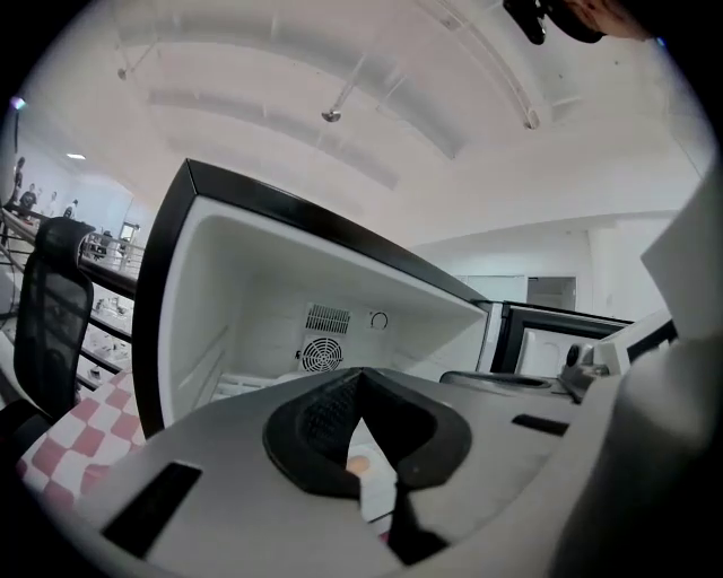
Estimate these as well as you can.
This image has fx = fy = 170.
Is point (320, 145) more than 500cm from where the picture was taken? No.
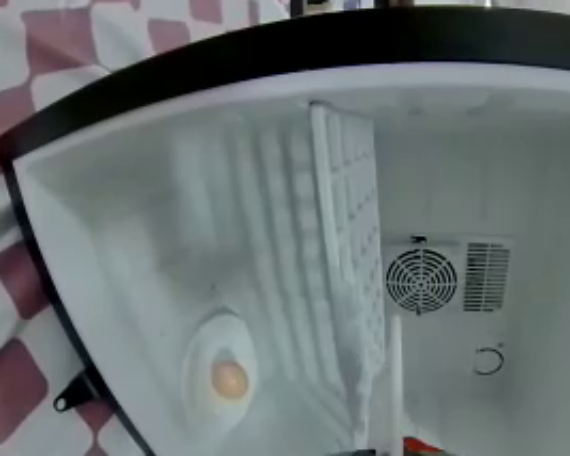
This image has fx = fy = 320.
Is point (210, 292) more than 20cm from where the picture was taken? Yes.
